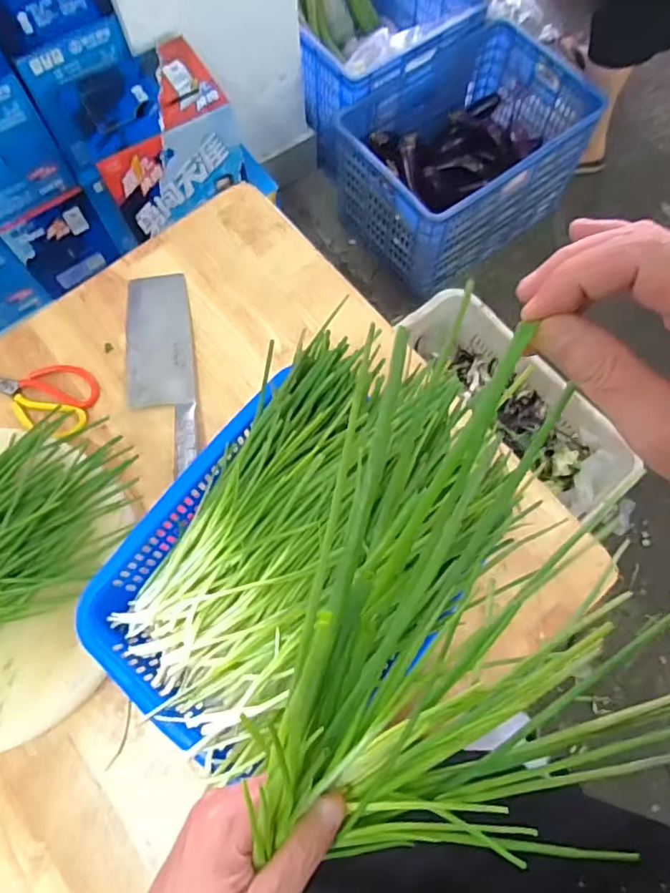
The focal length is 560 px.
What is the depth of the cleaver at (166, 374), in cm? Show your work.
Edge pixels: (164, 274), (176, 475)
Real span ≈ 27.4 cm
Apparent span = √((176 - 164)² + (475 - 274)²) = 201 px
Distance = focal length · real span / apparent span = 560 · 27.4 / 201 = 76.3 cm
